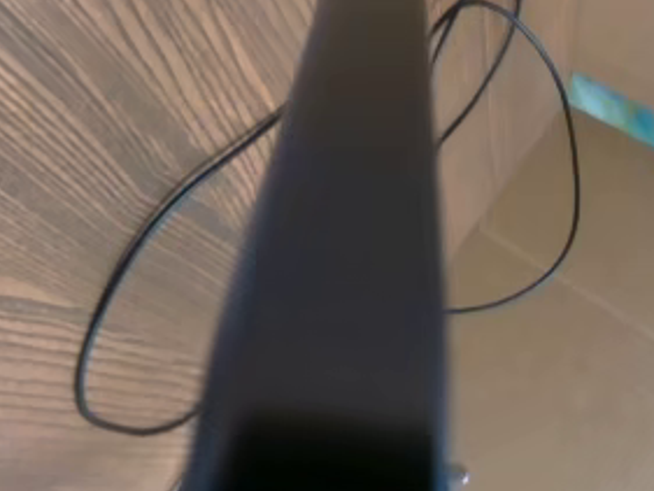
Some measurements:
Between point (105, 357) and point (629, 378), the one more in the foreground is point (105, 357).
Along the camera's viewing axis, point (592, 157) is 102.5 centimetres out.
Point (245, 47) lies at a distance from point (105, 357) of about 20.5 centimetres.
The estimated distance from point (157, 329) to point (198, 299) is 3.9 centimetres.
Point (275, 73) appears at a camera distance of 43.3 centimetres.
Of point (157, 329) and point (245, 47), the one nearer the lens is point (245, 47).
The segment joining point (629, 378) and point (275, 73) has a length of 67.5 centimetres.
